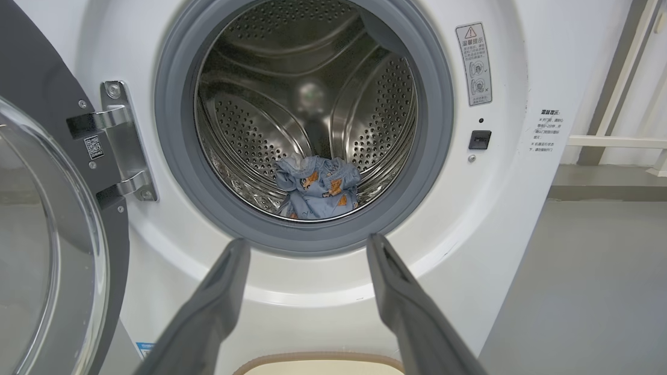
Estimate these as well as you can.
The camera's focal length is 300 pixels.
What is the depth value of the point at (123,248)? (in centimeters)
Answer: ~29.3 cm
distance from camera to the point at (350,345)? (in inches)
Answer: ~17.7 in
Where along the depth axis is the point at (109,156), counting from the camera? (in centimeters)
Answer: ~27.2 cm
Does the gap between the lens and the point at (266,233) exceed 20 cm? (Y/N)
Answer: Y
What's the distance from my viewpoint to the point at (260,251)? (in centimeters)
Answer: ~38.6 cm
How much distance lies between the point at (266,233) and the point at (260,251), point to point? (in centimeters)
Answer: ~2.9 cm
